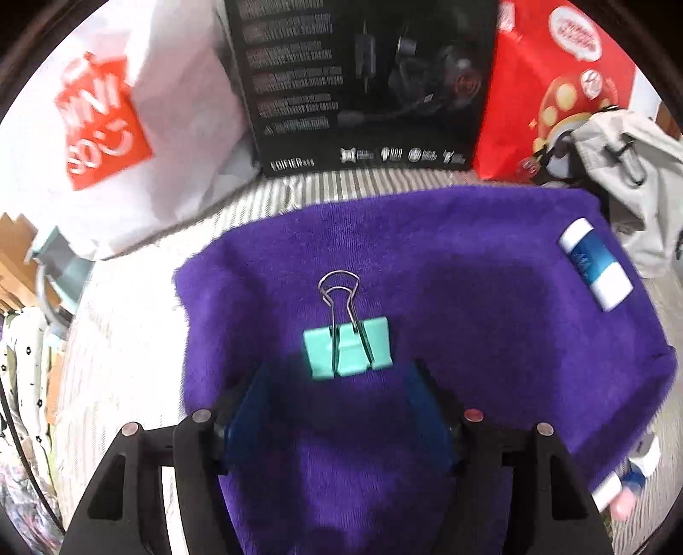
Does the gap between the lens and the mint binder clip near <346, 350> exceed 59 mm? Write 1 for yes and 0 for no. 1
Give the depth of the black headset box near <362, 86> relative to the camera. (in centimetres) 15.6 cm
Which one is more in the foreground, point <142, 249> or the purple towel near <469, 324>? the purple towel near <469, 324>
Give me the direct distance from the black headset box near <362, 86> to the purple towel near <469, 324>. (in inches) 7.5 in
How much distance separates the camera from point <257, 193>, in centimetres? 22.3 cm
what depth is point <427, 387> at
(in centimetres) 9.0 cm
